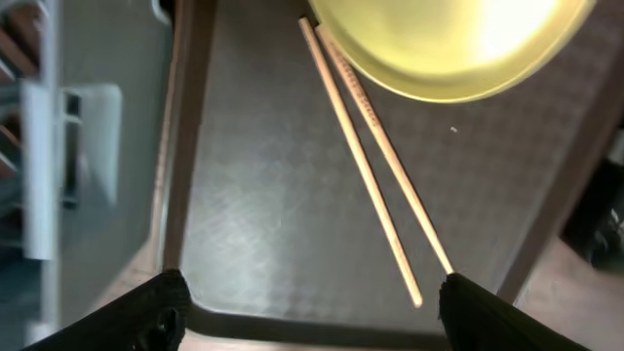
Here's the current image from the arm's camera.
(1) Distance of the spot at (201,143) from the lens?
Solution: 0.206 m
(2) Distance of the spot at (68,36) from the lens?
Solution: 0.101 m
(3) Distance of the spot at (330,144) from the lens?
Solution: 0.218 m
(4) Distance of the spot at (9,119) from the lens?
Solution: 0.181 m
